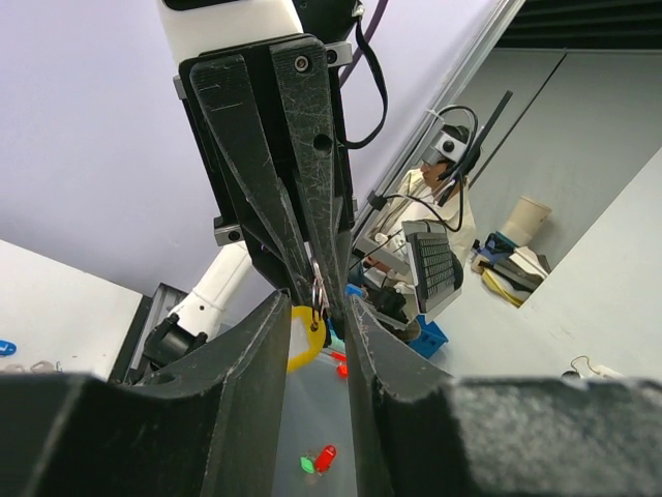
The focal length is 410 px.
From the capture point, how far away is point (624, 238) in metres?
2.19

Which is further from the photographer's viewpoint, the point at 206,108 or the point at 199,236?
the point at 199,236

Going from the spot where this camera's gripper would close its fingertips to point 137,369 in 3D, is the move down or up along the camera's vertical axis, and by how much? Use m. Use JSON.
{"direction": "down", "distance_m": 0.166}

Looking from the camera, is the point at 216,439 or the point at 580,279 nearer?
the point at 216,439

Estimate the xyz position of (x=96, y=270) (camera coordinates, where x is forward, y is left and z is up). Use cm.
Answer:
(81.5, 46.9, -3.5)

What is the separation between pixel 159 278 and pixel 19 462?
88.4 centimetres

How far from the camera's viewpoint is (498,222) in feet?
10.82

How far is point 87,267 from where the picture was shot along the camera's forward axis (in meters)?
0.81

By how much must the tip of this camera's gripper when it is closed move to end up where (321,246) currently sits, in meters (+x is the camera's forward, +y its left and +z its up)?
(0.012, -0.002, 0.020)

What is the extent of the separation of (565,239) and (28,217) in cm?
289.2

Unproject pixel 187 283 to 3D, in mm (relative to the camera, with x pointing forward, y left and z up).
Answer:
(866, 301, -64)

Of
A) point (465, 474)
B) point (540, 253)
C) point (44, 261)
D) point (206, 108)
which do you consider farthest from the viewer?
point (540, 253)

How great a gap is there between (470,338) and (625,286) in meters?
0.96

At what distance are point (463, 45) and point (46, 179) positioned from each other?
0.80 m

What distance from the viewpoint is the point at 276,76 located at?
16.4cm

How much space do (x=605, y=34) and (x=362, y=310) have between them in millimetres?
4006

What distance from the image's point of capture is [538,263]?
265.9 cm

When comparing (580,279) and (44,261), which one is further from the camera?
(580,279)

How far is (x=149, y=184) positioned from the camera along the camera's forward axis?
30.10 inches

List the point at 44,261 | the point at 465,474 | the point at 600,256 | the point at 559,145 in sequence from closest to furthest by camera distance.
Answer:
the point at 465,474
the point at 44,261
the point at 600,256
the point at 559,145

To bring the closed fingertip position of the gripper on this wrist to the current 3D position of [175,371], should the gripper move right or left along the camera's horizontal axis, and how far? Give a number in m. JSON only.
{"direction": "left", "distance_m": 0.025}

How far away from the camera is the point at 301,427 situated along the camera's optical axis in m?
0.75

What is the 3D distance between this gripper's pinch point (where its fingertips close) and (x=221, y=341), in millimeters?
57

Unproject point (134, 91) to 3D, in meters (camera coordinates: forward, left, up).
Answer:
(0.694, 0.334, 0.278)

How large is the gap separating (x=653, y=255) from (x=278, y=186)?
2.48 metres

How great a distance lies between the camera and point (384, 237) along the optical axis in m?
0.97

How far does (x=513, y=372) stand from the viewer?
2.35m
